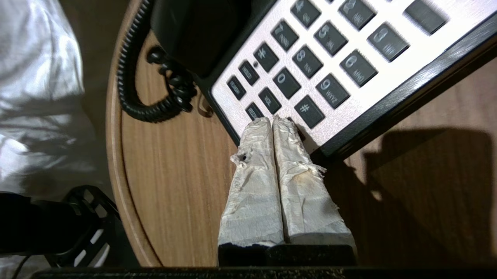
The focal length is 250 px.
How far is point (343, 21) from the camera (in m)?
0.11
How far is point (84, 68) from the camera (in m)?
0.39
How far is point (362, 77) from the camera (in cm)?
11.1
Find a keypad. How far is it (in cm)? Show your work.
Position in the image: (310, 61)
Edges: (298, 51), (316, 72)
Size in the image = sqrt((316 - 298)**2 + (72 - 51)**2) = 28 px
Physical size ~ 1.5 cm
Depth = focal length * physical size / size in the image = 250 * 1.5 / 28 = 13.4 cm
